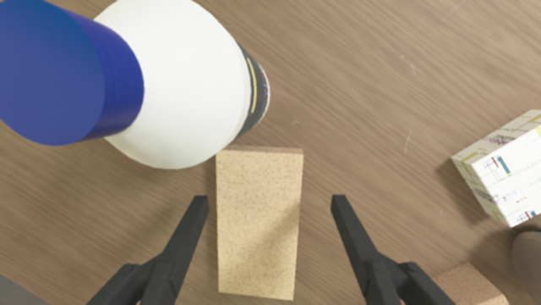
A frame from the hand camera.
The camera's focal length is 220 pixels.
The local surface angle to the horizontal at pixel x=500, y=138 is 90 degrees.
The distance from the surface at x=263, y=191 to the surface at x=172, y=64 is 5.2 inches.
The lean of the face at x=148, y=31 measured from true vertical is 36 degrees.
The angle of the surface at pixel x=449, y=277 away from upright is 0 degrees.
